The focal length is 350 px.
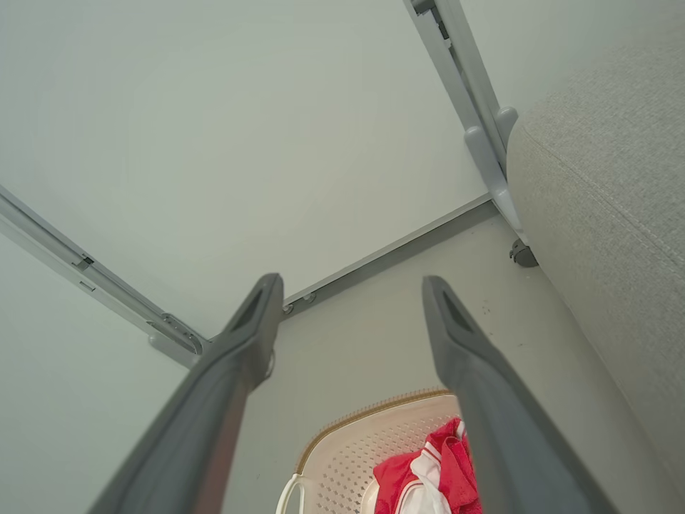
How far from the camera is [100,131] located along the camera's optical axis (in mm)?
724

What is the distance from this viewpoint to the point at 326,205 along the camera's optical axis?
0.820 meters

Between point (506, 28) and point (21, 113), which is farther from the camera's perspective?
point (21, 113)

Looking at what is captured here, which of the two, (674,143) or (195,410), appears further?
(674,143)

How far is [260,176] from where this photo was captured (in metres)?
0.781

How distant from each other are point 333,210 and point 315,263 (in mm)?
163

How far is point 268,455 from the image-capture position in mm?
748

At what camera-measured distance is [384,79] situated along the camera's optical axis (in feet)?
2.175

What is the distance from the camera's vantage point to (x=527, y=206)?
436 millimetres

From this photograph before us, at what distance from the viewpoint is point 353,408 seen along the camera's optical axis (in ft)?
2.292

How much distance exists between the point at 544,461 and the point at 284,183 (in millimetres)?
778

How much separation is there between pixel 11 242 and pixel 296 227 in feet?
2.057

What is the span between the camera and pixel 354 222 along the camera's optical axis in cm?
84.7

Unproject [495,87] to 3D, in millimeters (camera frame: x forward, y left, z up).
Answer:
(666, -292, 324)

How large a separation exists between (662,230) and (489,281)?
49.2 cm

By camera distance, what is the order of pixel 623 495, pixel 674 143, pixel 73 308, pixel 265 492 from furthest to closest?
1. pixel 73 308
2. pixel 265 492
3. pixel 623 495
4. pixel 674 143

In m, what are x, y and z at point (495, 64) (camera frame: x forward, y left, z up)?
(0.643, -0.283, 0.356)

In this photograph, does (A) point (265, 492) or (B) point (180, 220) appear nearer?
(A) point (265, 492)

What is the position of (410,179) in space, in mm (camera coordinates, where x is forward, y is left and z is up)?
(780, -151, 172)

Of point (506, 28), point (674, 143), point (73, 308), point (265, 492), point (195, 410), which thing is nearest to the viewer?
point (195, 410)

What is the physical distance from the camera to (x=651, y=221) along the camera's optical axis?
0.798 ft

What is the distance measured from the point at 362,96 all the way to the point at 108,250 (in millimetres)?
752

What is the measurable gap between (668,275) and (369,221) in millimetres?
644
